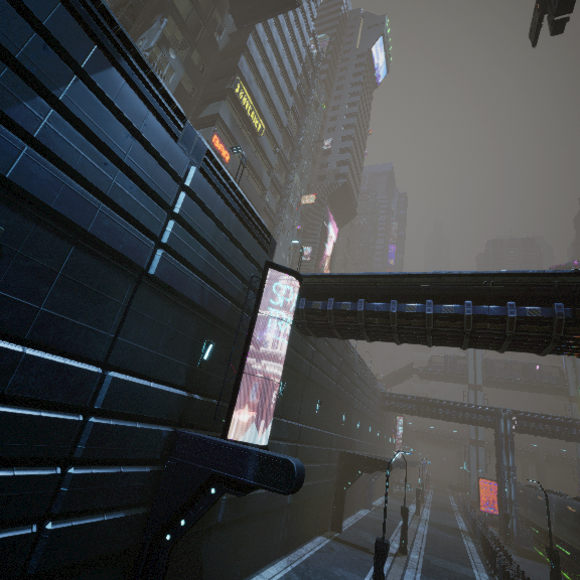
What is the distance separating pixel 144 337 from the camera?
797 centimetres

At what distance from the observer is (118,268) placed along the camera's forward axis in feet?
24.0

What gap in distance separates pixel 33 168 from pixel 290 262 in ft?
132

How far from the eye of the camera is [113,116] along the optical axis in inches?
274

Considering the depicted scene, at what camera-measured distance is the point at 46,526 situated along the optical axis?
230 inches

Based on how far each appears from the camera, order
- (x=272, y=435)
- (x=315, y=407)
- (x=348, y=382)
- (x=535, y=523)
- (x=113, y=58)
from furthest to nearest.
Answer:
(x=535, y=523)
(x=348, y=382)
(x=315, y=407)
(x=272, y=435)
(x=113, y=58)

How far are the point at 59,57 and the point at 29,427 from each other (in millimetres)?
6844

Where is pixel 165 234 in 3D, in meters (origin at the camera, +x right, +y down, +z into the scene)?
(-3.24, -1.45, 8.38)

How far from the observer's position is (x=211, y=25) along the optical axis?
96.8ft

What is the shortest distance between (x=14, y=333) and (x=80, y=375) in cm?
137

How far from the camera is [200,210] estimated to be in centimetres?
952

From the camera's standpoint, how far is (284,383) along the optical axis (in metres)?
14.9

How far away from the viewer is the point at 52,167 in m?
5.87

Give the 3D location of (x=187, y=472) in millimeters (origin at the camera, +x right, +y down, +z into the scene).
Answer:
(-2545, 4550, 7933)

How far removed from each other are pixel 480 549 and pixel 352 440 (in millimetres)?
12551

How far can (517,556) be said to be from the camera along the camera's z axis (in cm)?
2551

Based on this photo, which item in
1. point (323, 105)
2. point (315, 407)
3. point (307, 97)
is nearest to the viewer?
point (315, 407)

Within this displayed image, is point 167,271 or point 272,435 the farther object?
point 272,435

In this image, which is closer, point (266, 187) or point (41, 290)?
point (41, 290)

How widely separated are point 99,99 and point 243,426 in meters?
10.5

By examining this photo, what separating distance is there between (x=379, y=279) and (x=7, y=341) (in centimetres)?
1211

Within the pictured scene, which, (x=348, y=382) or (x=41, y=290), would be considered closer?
(x=41, y=290)

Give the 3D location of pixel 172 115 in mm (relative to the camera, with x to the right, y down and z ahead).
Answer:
(-3306, -4913, 9103)
